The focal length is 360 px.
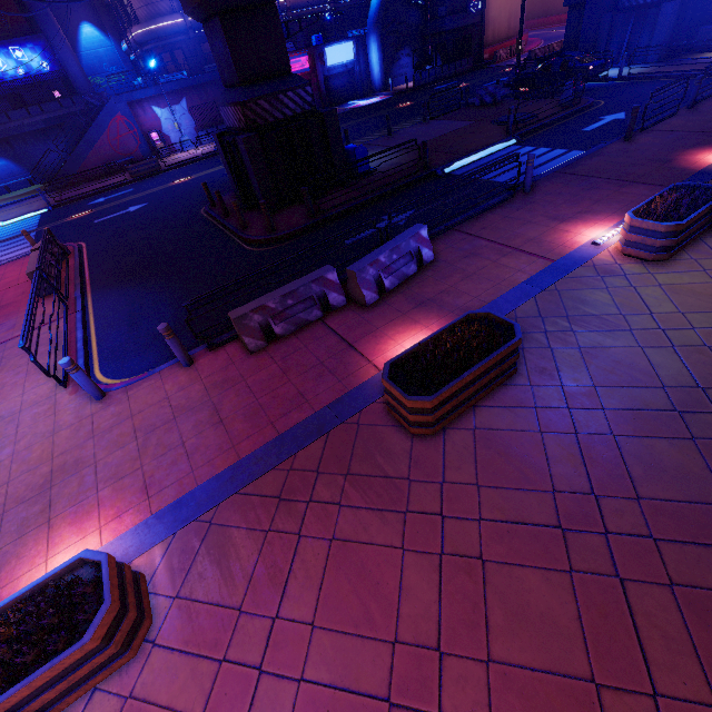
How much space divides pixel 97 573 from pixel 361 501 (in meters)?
3.06

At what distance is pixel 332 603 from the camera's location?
3.94 metres

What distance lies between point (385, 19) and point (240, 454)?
146 feet

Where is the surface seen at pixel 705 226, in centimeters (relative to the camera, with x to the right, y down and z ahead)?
(746, -276, 759)

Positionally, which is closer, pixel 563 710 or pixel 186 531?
pixel 563 710

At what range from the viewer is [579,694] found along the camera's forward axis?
122 inches

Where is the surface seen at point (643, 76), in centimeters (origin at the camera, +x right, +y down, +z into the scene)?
(1628, -1584, 2016)

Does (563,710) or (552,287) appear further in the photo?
(552,287)

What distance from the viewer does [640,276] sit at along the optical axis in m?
7.12

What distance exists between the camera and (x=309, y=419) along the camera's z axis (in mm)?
5922

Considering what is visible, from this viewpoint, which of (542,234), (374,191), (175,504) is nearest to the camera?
(175,504)

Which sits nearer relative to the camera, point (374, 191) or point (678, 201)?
point (678, 201)

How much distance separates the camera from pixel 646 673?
311 centimetres

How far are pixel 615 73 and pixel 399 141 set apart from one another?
15.0 meters

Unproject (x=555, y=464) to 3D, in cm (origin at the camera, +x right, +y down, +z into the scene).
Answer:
(259, 141, 462)

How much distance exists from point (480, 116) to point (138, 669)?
83.3 ft

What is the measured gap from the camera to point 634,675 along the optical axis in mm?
3113

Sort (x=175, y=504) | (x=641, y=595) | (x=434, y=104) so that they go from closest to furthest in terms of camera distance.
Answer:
1. (x=641, y=595)
2. (x=175, y=504)
3. (x=434, y=104)

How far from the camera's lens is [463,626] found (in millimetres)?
3578

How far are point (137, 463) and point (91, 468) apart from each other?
85 cm

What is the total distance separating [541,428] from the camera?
5039mm

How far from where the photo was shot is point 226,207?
14805 millimetres

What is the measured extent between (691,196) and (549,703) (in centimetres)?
891
